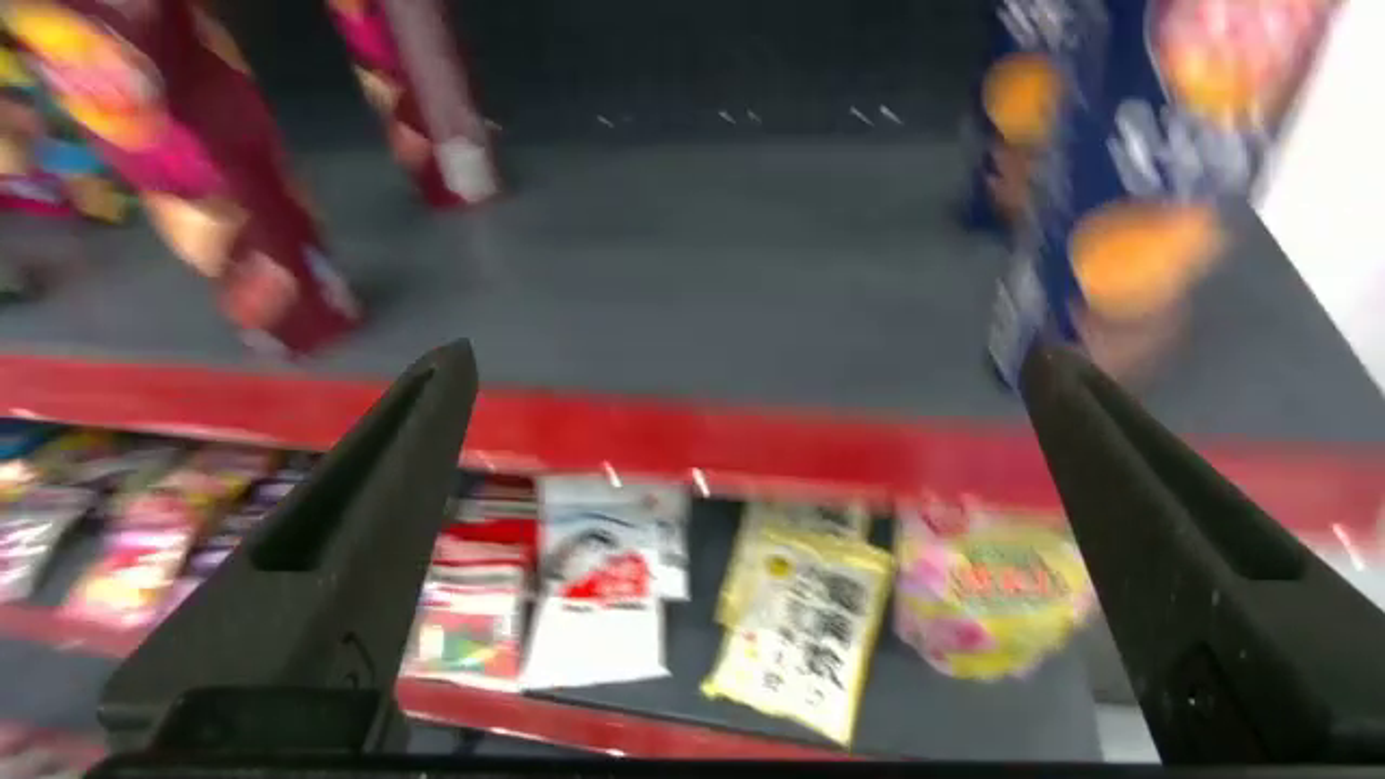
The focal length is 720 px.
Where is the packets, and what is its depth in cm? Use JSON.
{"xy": [801, 606], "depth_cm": 69.0}
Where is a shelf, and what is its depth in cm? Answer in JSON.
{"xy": [715, 258], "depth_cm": 43.2}
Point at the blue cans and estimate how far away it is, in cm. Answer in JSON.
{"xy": [1104, 195], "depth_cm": 23.7}
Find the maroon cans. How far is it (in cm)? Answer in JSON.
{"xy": [228, 195], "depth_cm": 32.4}
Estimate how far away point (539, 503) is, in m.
0.813
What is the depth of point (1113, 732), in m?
0.640
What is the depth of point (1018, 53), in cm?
34.6
